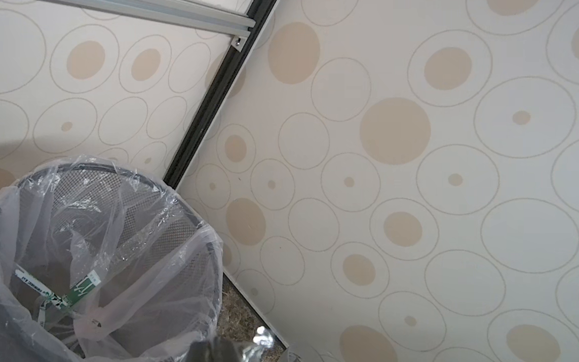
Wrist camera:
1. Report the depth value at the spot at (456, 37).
0.560 m
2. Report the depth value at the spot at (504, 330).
0.623 m
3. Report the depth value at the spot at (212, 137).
0.771 m
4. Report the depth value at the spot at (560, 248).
0.573 m
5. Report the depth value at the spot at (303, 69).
0.655 m
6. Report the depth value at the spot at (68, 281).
0.379 m
